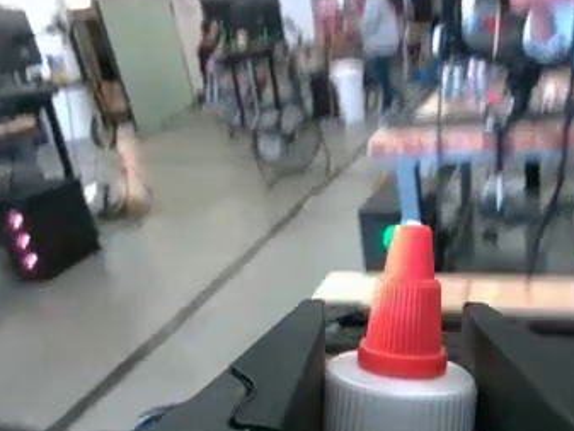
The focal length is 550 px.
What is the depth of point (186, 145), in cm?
536.5
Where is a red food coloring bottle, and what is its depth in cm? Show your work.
Location: (397, 419)
Opposite edges: (326, 379), (472, 379)
Size in the image = 472 - 326 = 146 px
Actual size ≈ 2.4 cm
Distance = focal length · actual size / size in the image = 550 · 2.4 / 146 = 9.0 cm
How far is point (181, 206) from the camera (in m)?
4.17
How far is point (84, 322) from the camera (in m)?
2.65
